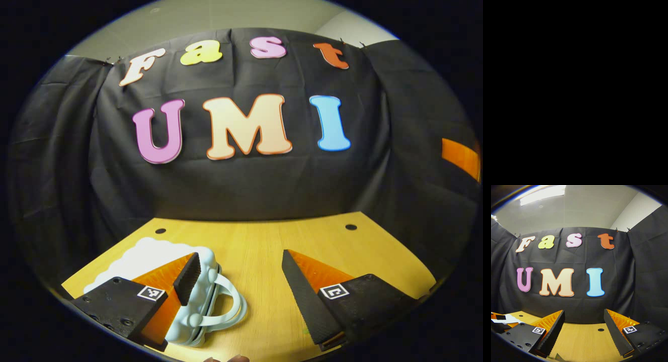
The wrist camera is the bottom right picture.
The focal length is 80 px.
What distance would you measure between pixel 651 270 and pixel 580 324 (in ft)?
3.162

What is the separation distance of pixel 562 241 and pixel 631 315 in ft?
4.401

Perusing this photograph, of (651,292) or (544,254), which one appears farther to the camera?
(544,254)

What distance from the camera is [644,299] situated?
1.858 ft

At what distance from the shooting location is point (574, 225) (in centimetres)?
203.0

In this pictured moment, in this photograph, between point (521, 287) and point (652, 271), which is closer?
point (652, 271)

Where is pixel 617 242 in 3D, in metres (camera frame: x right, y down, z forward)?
(0.483, -0.462, 0.864)

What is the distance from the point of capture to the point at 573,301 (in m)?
0.713

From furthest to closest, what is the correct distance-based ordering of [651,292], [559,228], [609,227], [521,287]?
[609,227]
[559,228]
[521,287]
[651,292]

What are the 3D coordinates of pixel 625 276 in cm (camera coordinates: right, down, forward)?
(50.2, 3.9, 76.1)

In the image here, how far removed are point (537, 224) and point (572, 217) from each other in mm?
1164

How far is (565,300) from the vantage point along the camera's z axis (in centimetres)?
71.4

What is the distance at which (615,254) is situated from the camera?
0.823 m

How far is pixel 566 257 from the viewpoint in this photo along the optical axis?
0.835 m

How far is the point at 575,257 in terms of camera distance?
833mm

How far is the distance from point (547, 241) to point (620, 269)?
38.68 inches

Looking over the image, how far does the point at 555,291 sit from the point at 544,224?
2451 millimetres

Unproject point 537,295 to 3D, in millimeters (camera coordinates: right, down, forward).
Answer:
(-451, 253, 725)

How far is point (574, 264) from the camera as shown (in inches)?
31.89

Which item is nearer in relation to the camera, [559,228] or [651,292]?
[651,292]

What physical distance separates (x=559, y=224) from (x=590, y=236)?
1.782 m

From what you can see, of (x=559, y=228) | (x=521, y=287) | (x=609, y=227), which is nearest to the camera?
(x=521, y=287)

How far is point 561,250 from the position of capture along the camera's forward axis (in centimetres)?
86.6
